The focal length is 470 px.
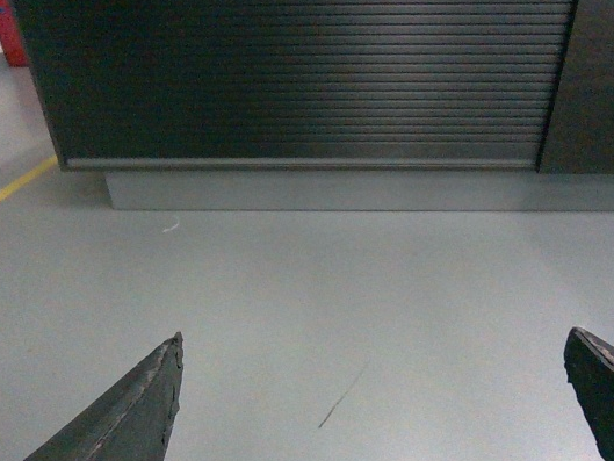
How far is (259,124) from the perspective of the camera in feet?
4.089

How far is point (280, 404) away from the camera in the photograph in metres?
0.793

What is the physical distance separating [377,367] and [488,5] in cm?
85.2

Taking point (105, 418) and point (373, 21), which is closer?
point (105, 418)

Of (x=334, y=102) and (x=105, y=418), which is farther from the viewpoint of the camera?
(x=334, y=102)

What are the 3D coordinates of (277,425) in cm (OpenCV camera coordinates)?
(-4.7, 31.8, 75.5)

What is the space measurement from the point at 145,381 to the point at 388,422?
0.746 m

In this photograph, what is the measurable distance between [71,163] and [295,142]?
63.7 centimetres

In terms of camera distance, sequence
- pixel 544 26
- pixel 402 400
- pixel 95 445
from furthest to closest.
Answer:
pixel 544 26 > pixel 402 400 > pixel 95 445

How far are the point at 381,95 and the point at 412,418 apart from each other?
30.69 inches

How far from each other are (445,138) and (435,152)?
0.142 feet

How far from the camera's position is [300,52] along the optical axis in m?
1.156

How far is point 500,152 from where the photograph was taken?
48.06 inches

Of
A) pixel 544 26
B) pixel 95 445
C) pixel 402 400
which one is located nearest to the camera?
pixel 95 445

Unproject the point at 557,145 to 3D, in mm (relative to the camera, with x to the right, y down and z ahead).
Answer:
(640, -217, 1174)

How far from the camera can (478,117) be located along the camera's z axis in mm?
1185

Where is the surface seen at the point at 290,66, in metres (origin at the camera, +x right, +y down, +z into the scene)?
(-0.039, -0.405, 1.172)

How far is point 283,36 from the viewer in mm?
1142

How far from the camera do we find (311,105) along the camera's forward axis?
121.1 cm

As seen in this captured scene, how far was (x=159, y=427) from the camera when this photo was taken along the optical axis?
89 mm

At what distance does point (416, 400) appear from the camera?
2.587 feet

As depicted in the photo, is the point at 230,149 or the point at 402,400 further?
the point at 230,149

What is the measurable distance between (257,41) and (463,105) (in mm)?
535
